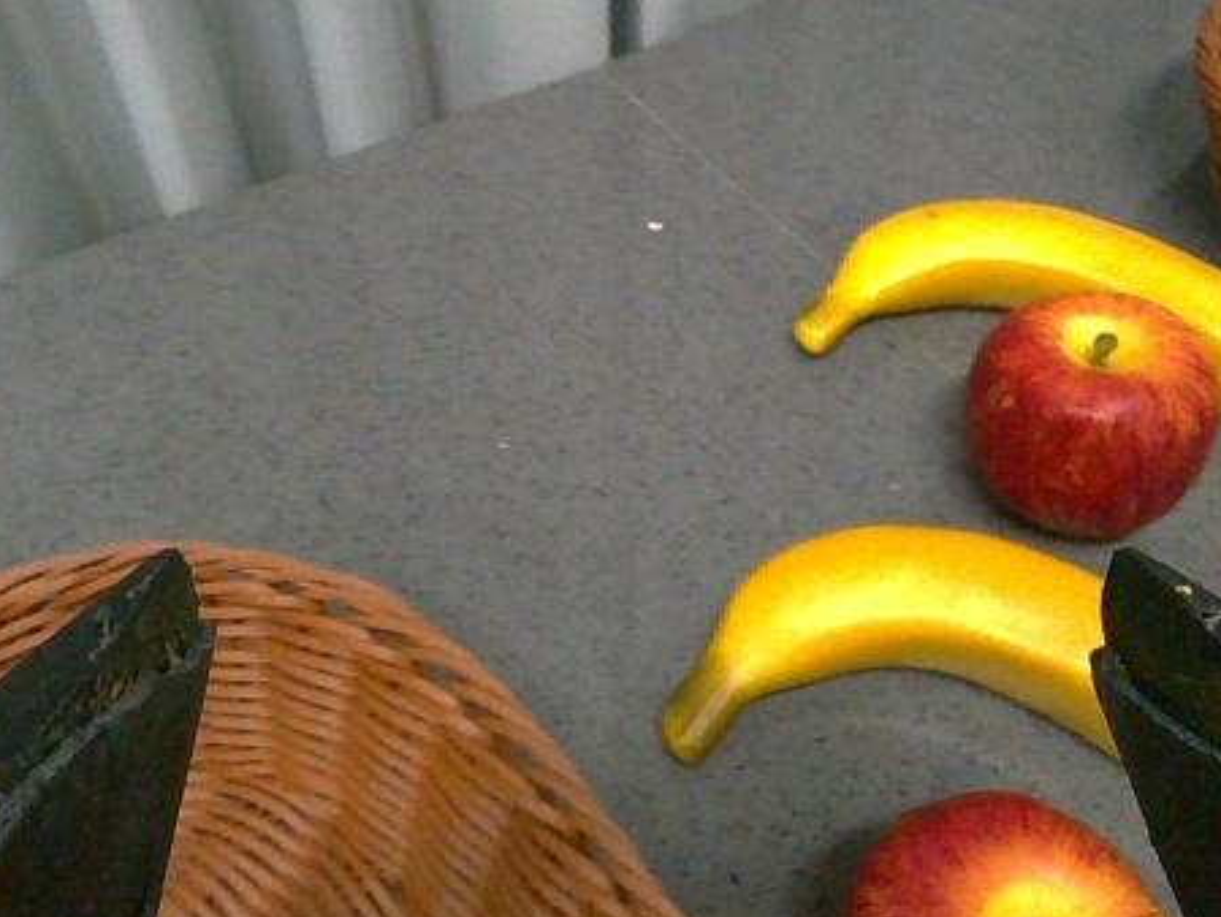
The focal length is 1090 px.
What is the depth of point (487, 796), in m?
0.241
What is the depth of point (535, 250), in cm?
47.0
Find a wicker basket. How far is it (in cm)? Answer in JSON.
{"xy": [383, 817], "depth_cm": 26.7}
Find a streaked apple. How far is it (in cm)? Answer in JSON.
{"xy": [1094, 402], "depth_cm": 30.6}
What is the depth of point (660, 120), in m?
0.538
